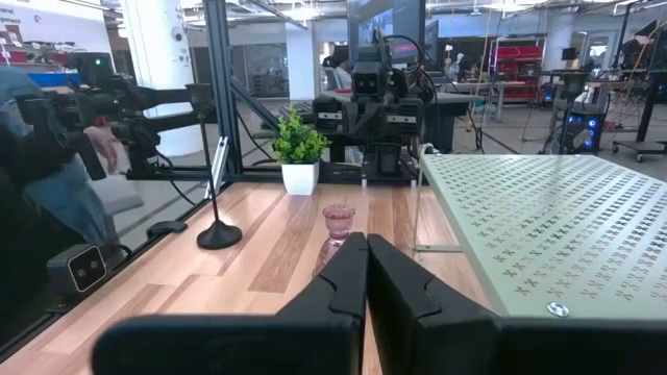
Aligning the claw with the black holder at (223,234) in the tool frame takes 176mm left and 185mm down.
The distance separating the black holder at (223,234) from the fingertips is 438mm.
